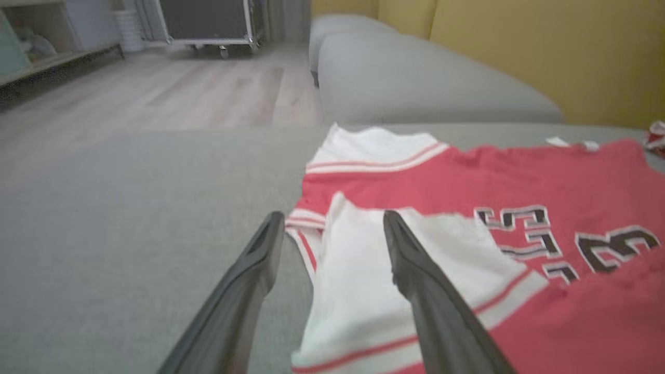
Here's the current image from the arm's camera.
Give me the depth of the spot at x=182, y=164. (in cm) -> ~28 centimeters
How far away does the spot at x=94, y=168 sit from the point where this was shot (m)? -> ~0.28 meters
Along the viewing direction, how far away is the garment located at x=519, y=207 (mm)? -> ~224 millimeters
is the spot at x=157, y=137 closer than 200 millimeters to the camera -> nope
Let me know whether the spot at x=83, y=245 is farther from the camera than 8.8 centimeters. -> yep
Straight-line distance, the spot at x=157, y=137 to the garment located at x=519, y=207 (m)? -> ~0.44 meters
